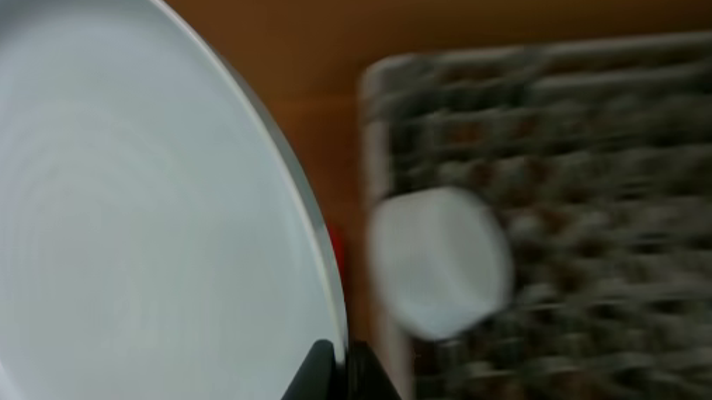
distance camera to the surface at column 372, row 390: 6.9 cm
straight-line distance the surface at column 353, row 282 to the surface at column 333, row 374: 34.1 cm
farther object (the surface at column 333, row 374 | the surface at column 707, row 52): the surface at column 707, row 52
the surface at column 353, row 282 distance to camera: 42.0 cm
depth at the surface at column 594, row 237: 41.0 cm
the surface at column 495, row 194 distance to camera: 42.9 cm
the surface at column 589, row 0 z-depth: 40.5 cm
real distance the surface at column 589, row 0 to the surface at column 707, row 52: 11.2 cm
